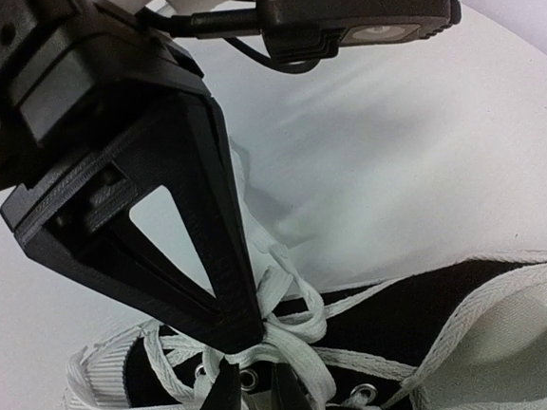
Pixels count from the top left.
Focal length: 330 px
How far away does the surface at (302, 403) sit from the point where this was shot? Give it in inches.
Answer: about 2.7 in
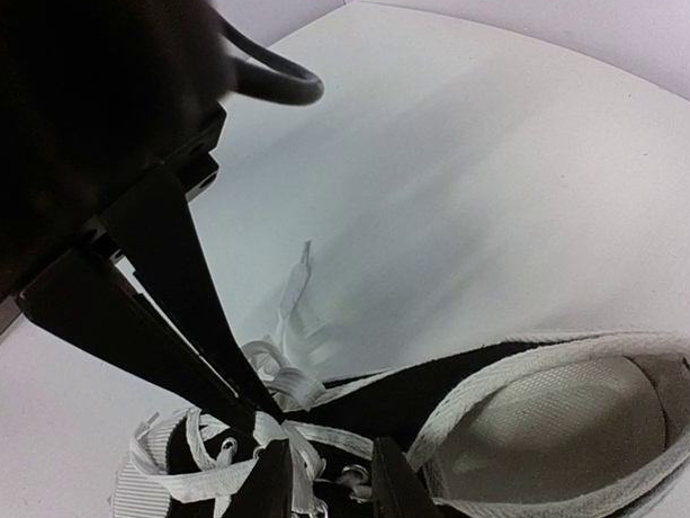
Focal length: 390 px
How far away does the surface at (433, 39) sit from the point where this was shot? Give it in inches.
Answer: about 13.8 in
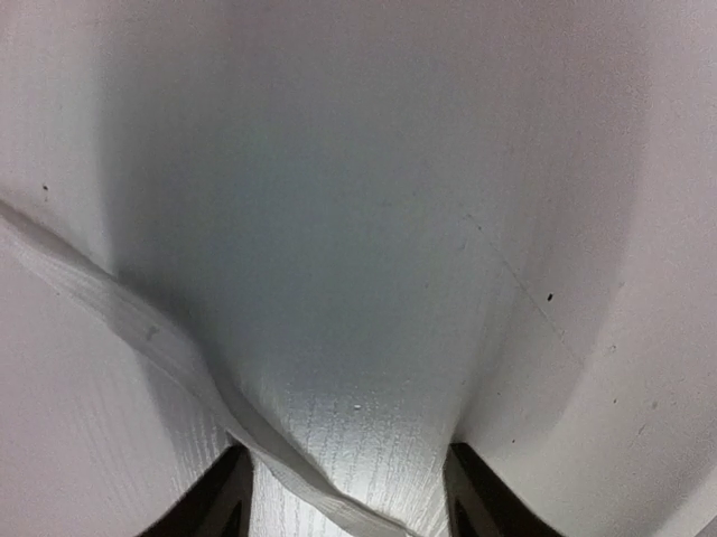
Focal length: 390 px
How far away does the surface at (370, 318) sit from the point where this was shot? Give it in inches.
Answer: about 3.0 in
